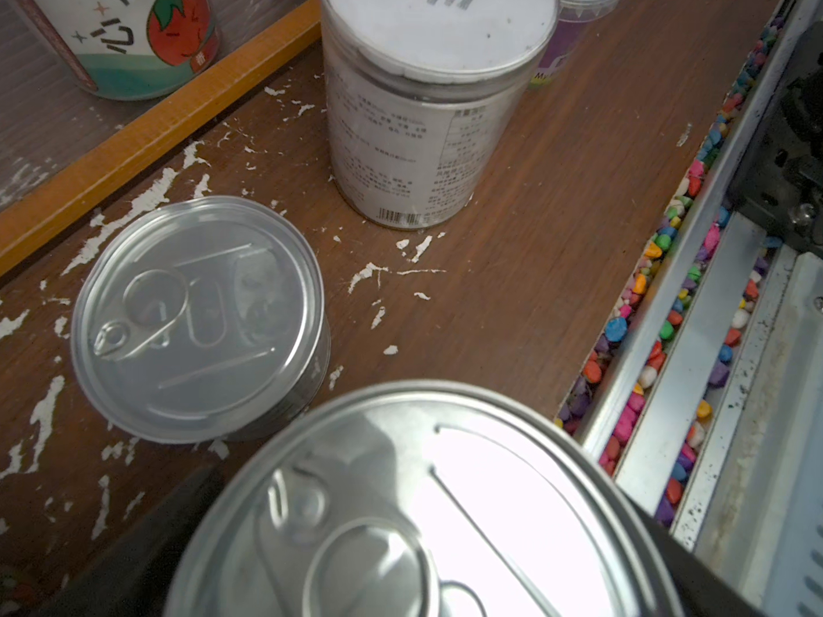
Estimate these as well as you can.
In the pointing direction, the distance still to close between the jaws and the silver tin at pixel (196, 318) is 4 centimeters.
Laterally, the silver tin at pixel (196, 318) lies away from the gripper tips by 6 centimeters to the left.
